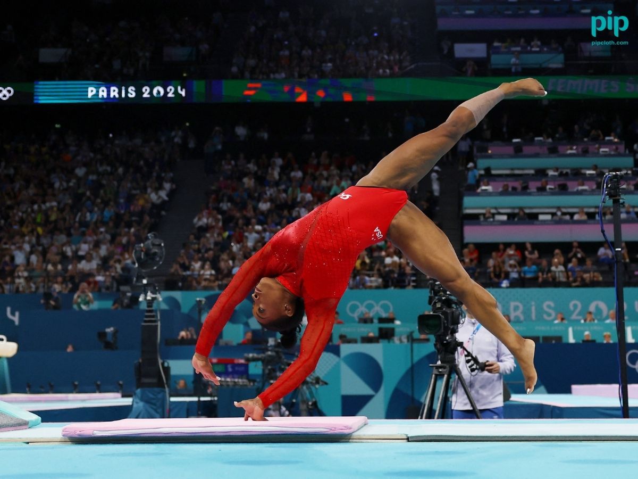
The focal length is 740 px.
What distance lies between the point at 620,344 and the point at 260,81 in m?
15.2

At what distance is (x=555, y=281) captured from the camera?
1297cm

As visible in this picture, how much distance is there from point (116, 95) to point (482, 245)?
987 cm

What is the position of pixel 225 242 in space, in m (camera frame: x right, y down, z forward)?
(-1.93, 0.07, 15.26)

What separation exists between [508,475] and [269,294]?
127 cm

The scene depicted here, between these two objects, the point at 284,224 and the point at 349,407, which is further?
the point at 284,224

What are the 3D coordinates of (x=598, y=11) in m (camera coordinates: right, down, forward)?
(7.31, -5.95, 19.20)

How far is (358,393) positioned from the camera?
909 cm

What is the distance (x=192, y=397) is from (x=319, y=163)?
1069 cm

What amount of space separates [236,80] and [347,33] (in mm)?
3838

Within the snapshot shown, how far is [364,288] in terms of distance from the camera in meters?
13.1

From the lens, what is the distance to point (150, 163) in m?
19.8

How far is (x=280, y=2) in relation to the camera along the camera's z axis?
73.9 feet

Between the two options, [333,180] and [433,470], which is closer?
[433,470]

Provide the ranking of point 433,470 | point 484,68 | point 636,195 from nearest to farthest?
point 433,470 → point 636,195 → point 484,68

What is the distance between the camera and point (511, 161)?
17.4 metres

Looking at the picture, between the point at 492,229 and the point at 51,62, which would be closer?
the point at 492,229

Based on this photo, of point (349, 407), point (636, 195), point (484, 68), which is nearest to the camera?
point (349, 407)

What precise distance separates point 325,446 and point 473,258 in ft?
38.4

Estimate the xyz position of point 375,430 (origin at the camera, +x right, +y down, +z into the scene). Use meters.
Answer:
(0.26, 0.88, 3.40)

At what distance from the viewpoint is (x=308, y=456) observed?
274 cm

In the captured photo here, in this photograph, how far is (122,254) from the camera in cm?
1523

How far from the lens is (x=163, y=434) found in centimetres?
328
